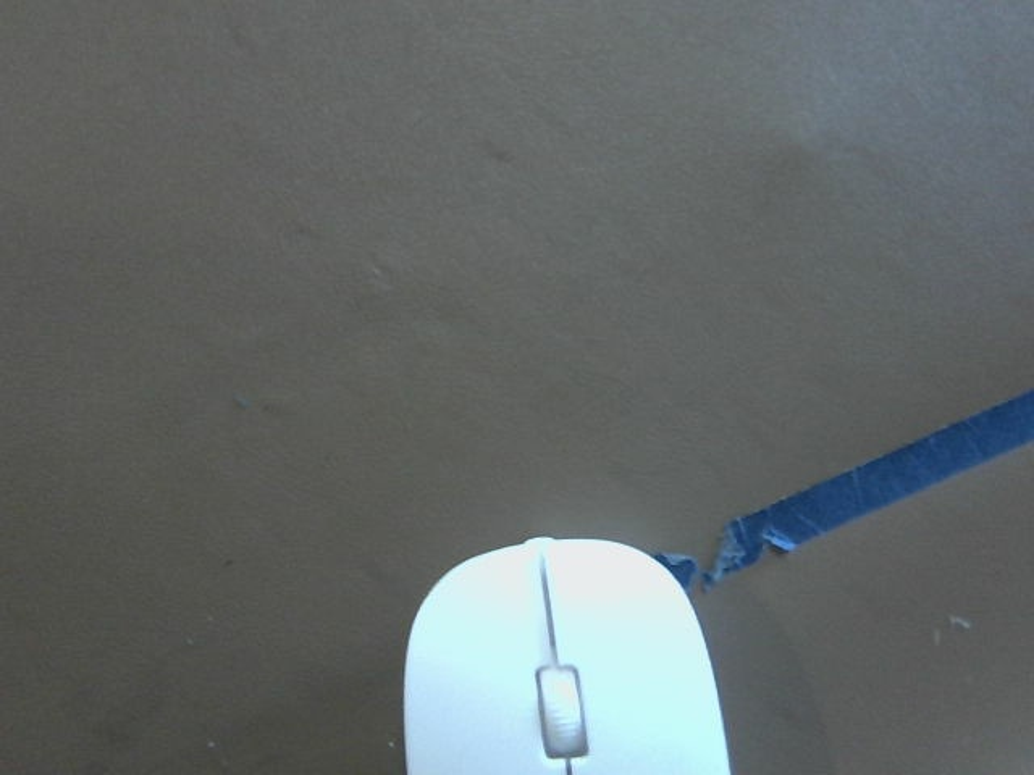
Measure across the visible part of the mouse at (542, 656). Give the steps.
Actual span ~ 5.4 cm
Edges: (406, 656), (708, 656)
Span in the image = 708 - 406 = 302 px
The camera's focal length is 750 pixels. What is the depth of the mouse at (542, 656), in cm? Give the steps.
Depth = focal length * actual span / span in the image = 750 * 5.4 / 302 = 13.4 cm
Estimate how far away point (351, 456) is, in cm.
15.0
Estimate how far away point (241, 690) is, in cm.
15.1
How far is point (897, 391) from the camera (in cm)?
15.3
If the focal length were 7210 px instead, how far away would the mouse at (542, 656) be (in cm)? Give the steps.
Depth = focal length * actual span / span in the image = 7210 * 5.4 / 302 = 128.9 cm
